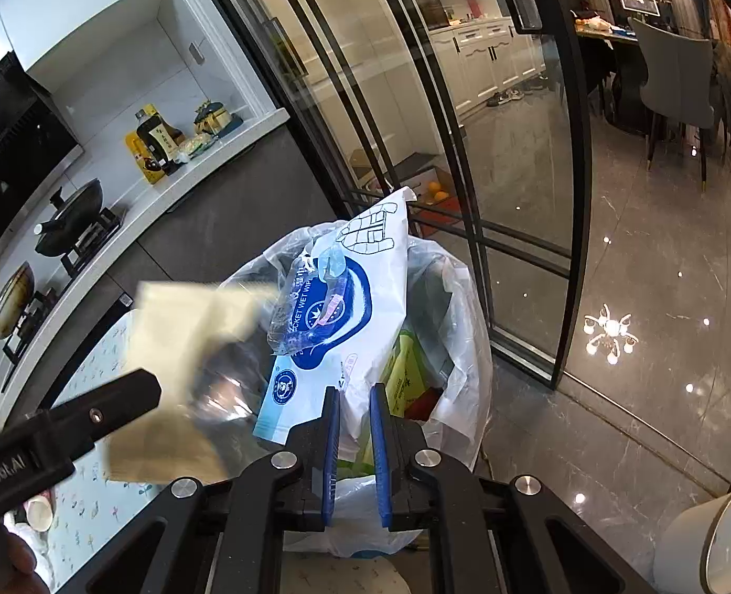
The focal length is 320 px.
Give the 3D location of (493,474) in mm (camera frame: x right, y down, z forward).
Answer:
(344, 463, 720)

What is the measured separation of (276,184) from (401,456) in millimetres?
919

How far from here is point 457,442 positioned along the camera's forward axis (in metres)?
0.16

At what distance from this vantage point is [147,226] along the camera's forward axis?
2.228ft

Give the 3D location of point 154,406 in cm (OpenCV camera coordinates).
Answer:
(-9.0, 4.5, 11.2)

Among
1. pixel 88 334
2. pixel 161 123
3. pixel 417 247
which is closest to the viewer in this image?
pixel 417 247

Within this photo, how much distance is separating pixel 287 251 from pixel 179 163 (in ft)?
2.97

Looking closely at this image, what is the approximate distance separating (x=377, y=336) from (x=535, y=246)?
1.881 feet

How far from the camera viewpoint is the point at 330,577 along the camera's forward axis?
24.9cm

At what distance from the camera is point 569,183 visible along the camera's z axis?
41.5 cm

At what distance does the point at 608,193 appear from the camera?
122.2 centimetres

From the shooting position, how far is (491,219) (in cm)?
64.6

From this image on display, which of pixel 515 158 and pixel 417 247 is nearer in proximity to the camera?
pixel 417 247

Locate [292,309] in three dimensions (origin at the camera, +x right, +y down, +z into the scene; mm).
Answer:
(-38, 6, 169)

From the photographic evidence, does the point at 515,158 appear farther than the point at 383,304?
Yes

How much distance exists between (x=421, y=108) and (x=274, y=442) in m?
0.59

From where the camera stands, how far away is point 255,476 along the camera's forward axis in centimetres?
6.7

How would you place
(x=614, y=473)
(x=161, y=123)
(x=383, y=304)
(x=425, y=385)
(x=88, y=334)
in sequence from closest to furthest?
(x=383, y=304), (x=425, y=385), (x=614, y=473), (x=88, y=334), (x=161, y=123)

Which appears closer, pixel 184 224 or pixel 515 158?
pixel 515 158

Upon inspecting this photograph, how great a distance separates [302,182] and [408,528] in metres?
0.97

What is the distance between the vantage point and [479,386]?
0.17m

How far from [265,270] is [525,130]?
1.412ft

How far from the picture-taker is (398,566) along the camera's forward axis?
24.70 inches
